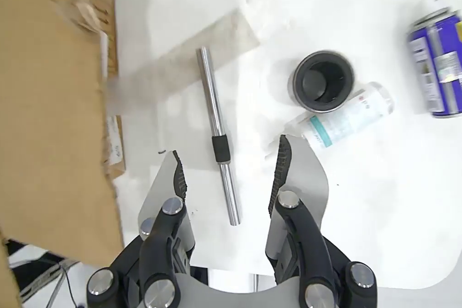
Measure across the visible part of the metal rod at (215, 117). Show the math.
Real span ~ 23.5 cm
Opposite edges: (203, 47), (235, 225)
Span in the image = sqrt((235 - 203)**2 + (225 - 47)**2) = 181 px
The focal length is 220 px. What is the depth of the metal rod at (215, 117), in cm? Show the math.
Depth = focal length * real span / span in the image = 220 * 23.5 / 181 = 28.6 cm
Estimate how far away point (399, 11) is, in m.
0.233
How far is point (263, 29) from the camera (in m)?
0.252
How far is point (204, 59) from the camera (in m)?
0.263
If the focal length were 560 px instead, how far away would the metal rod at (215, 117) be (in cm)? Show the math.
Depth = focal length * real span / span in the image = 560 * 23.5 / 181 = 72.7 cm
